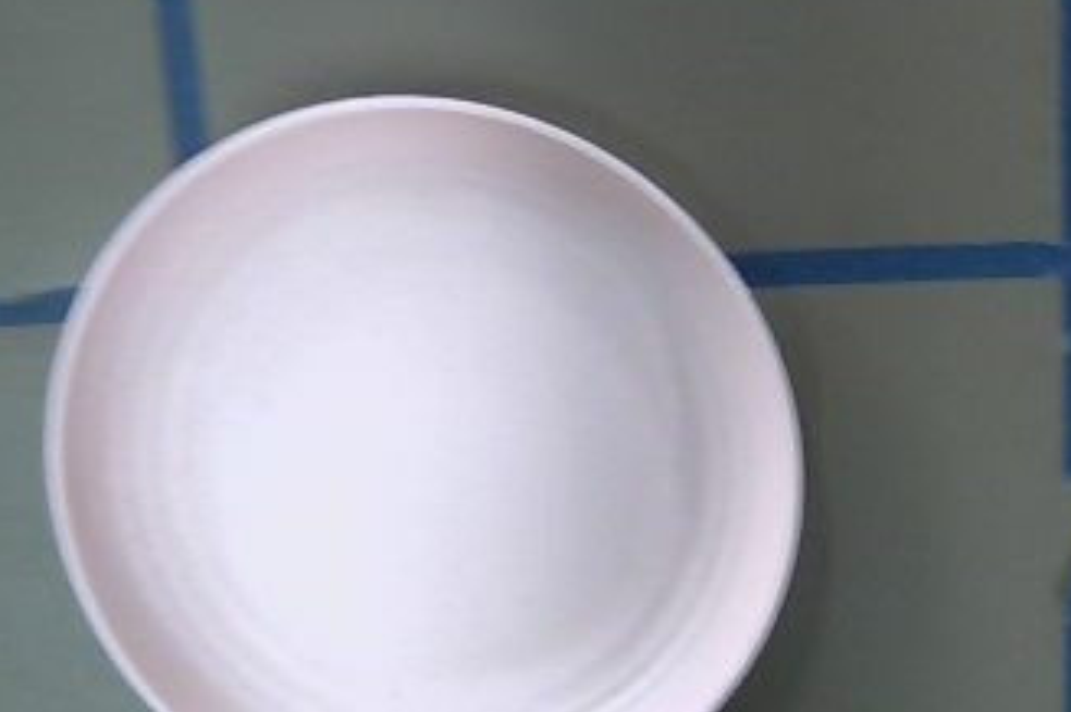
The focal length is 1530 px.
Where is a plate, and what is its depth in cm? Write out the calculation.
Location: (429, 432)
Endpoints: (47, 465), (801, 465)
Size in the image = 801 - 47 = 754 px
Actual size ~ 19.8 cm
Distance from the camera = focal length * actual size / size in the image = 1530 * 19.8 / 754 = 40.2 cm
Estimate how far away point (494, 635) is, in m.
0.431
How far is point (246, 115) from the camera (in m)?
0.410
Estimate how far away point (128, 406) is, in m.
0.410
